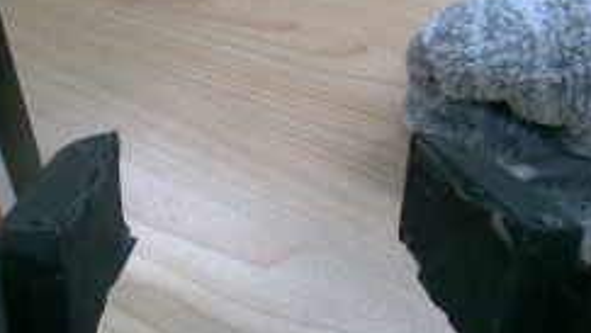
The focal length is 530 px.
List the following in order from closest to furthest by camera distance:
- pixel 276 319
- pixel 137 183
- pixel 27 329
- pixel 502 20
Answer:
pixel 27 329 < pixel 502 20 < pixel 276 319 < pixel 137 183

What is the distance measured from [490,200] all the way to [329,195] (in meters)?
0.117

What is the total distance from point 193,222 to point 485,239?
13.0 cm

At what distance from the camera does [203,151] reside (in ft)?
0.684

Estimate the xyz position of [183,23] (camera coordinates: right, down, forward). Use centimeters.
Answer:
(-5.3, -6.8, 24.4)

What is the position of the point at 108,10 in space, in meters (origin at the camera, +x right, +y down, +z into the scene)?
(-0.093, -0.078, 0.250)

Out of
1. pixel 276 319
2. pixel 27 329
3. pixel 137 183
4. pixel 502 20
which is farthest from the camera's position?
pixel 137 183

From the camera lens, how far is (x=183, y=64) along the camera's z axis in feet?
0.759

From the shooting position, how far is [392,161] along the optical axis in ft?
0.674

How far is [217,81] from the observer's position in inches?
8.91

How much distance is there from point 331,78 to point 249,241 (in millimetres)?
80

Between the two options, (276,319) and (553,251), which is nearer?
(553,251)

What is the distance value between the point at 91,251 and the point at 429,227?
0.058 metres

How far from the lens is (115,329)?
174 mm

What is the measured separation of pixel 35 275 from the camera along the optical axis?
6.5cm

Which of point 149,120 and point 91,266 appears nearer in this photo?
point 91,266

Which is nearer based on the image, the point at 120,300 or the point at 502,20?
the point at 502,20

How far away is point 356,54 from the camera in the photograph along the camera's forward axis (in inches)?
9.14

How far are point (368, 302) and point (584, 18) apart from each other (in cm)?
10.2

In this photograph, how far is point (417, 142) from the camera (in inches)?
3.99

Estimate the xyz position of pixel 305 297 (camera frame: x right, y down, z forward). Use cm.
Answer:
(0.3, 4.4, 18.0)

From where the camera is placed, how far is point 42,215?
0.068 metres

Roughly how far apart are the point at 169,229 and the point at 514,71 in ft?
0.403
